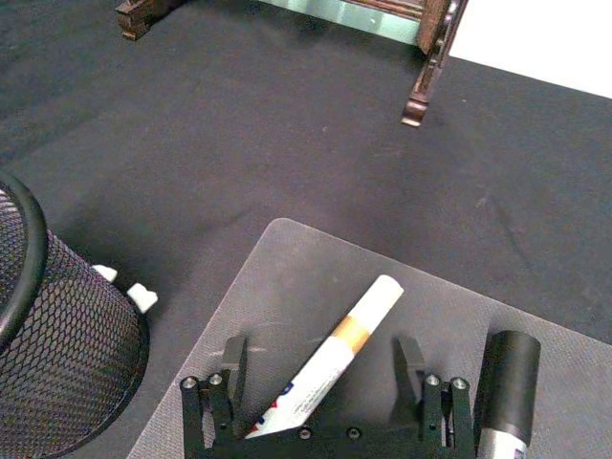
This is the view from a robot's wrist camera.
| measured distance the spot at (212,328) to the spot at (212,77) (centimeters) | 20 |
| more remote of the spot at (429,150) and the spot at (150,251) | spot at (429,150) |
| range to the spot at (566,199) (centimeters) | 24 |
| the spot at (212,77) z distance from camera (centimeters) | 30 |
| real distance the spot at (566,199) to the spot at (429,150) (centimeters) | 9 |
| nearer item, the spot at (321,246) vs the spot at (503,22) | spot at (321,246) |
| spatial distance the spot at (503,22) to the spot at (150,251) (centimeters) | 30 |
